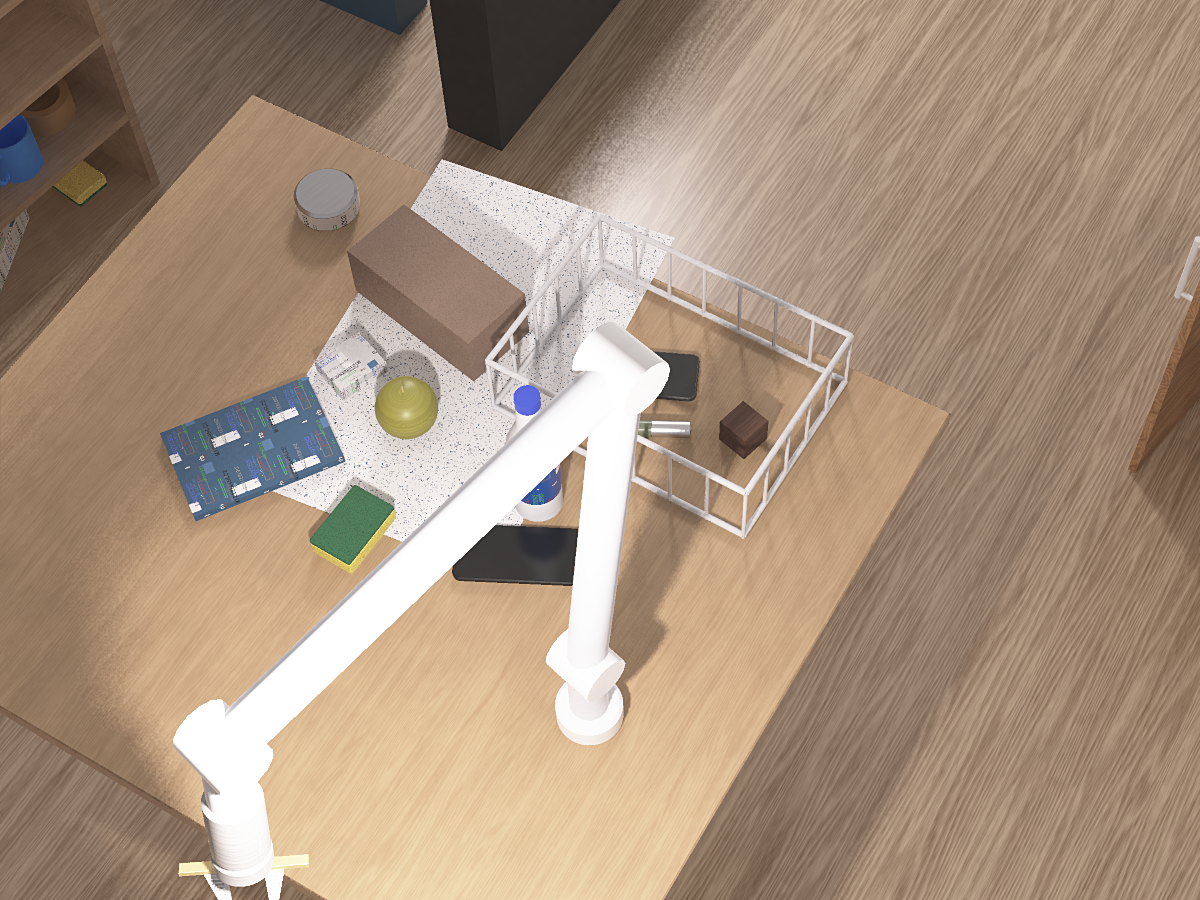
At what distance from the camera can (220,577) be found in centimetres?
236.6

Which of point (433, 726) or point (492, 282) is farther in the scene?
point (492, 282)

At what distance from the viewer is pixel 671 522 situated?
2.39m

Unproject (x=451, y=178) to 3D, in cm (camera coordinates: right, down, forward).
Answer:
(-20.1, -36.7, 267.5)

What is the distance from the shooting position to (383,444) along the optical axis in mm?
2456

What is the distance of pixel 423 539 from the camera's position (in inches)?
67.19

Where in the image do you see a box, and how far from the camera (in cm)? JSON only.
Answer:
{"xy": [437, 290], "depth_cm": 247.2}

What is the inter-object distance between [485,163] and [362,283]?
3.675 feet

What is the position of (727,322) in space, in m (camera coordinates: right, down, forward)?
(0.163, -0.163, 2.526)

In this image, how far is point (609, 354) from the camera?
1720 mm

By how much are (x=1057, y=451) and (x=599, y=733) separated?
4.360 feet

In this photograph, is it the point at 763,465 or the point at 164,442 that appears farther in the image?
the point at 164,442

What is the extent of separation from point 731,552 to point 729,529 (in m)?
0.03

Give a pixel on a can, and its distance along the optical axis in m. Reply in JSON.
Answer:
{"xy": [327, 199], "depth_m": 2.618}

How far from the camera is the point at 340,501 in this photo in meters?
2.38

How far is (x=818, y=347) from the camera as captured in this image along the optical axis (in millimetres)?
3383

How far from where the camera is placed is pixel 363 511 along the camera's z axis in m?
2.37

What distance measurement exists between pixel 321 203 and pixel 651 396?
999mm

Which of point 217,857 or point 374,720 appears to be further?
point 374,720
